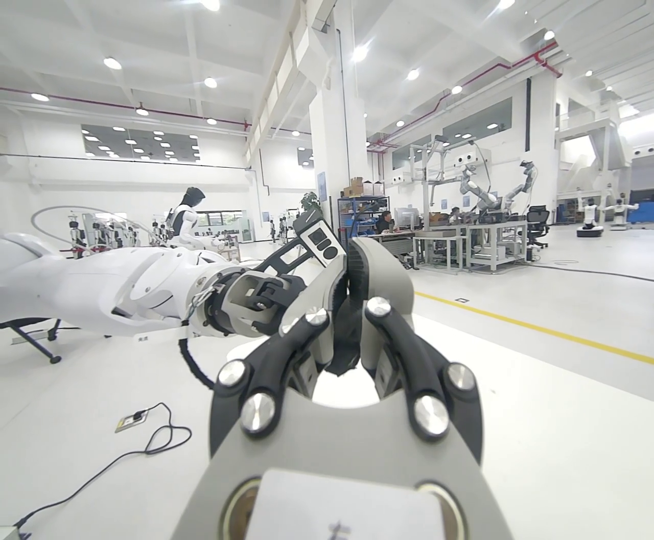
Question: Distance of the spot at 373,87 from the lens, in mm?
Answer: 5962

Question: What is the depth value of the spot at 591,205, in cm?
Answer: 538.8

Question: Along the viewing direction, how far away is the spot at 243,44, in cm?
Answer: 512.2

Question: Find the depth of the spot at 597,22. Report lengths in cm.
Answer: 385.4

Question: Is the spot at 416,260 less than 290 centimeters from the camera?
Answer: No

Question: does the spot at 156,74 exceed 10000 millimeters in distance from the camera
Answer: No

